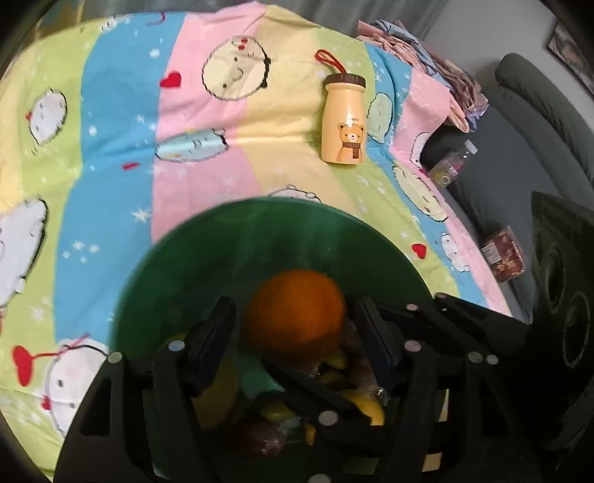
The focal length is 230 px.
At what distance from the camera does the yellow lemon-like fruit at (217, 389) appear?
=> 11 centimetres
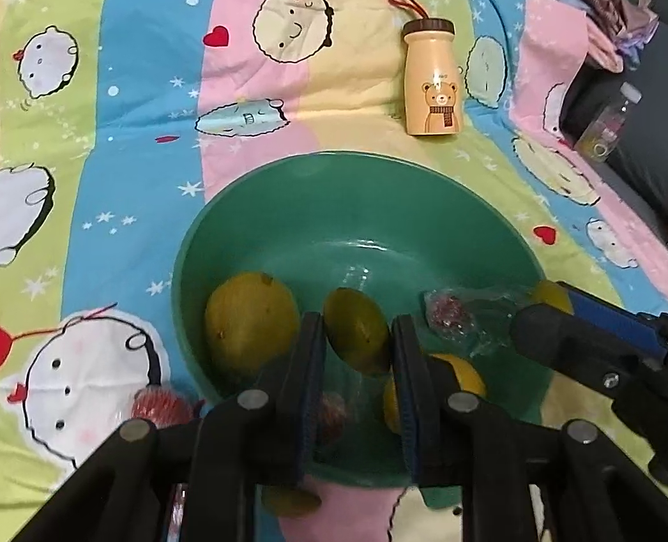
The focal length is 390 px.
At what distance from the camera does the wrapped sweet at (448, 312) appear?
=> 25 centimetres
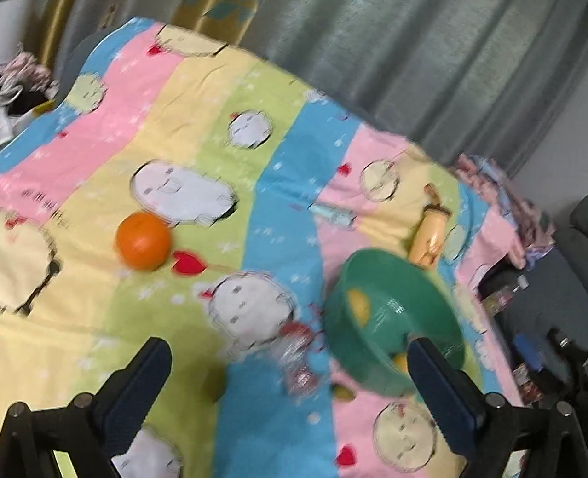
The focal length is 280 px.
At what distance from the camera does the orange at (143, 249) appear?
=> 25 centimetres
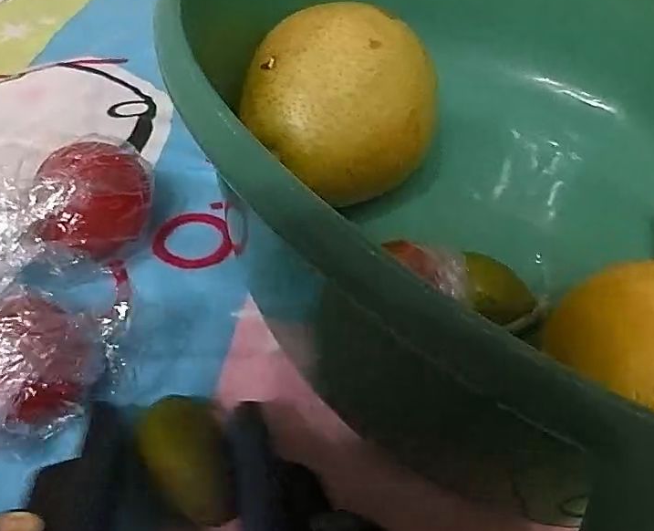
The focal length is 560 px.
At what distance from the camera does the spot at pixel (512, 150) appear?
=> 20 centimetres
